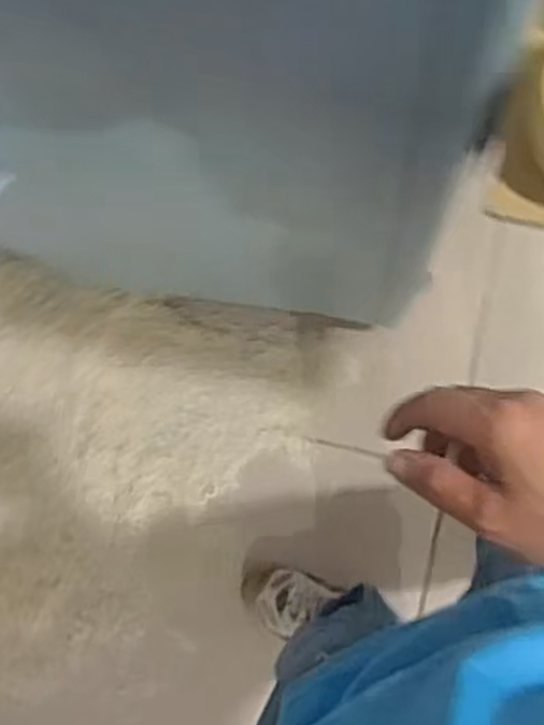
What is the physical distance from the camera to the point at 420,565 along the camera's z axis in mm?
1448

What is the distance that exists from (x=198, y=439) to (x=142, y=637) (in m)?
0.323

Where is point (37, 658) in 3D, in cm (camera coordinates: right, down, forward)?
(-35.8, 45.7, 149.4)

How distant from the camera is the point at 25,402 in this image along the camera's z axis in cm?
151.6

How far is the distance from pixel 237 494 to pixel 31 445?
35.0 centimetres

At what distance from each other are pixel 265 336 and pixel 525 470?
110.9 centimetres

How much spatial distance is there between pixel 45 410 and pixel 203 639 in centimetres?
46.1

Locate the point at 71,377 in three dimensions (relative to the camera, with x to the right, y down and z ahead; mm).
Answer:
(-329, 14, 1514)

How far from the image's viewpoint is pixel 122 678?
1.489 meters

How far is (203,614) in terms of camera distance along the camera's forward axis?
4.886ft

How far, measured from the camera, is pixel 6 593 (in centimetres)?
149.6

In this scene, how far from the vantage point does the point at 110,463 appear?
1.502 meters

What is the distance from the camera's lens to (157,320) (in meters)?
1.496

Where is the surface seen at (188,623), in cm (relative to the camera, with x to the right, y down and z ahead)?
(-12.3, 41.6, 148.9)

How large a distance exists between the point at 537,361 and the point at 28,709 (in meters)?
1.082

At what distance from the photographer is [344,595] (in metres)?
1.349

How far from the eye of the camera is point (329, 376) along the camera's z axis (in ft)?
4.871
